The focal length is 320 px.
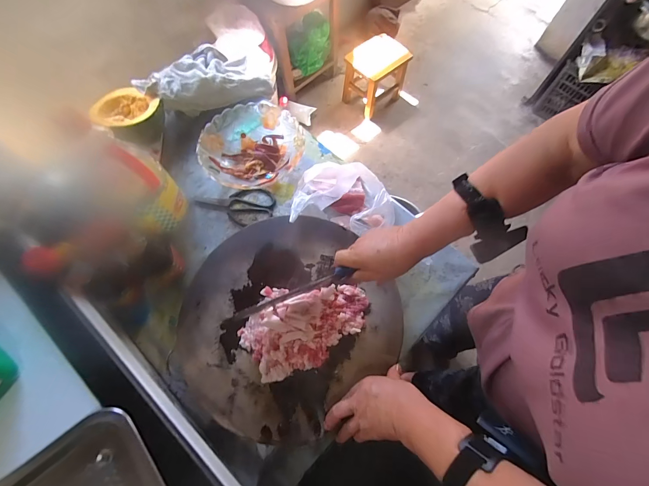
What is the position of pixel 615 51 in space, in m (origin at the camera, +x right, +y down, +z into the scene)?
(1.350, -0.889, 1.437)

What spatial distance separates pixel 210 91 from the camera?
0.762m

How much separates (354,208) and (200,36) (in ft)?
3.618

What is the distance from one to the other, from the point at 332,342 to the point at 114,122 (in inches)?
24.67

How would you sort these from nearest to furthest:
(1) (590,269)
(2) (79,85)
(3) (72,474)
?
(1) (590,269), (3) (72,474), (2) (79,85)

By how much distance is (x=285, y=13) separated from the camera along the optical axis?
4.440ft

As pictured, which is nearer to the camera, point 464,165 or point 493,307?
point 493,307

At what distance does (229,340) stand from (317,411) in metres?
0.182

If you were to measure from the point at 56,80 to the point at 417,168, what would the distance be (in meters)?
1.449

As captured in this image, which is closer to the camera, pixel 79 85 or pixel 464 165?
pixel 79 85

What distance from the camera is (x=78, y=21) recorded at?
101.9cm

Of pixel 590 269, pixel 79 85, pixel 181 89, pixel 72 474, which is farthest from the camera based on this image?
pixel 79 85

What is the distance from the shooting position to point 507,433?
35.7 cm

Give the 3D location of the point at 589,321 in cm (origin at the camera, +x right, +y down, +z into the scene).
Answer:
(19.4, 5.7, 23.0)

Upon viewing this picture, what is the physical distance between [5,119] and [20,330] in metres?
0.907

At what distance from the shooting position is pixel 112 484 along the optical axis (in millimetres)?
370

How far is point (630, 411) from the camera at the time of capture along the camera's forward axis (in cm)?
18.6

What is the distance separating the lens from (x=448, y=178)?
156.5cm

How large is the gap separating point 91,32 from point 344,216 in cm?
111.0

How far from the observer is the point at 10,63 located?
0.933 metres

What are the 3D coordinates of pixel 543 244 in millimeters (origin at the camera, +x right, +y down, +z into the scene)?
(193, 2, 277)

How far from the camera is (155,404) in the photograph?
0.410 m

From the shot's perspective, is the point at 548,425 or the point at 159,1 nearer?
the point at 548,425
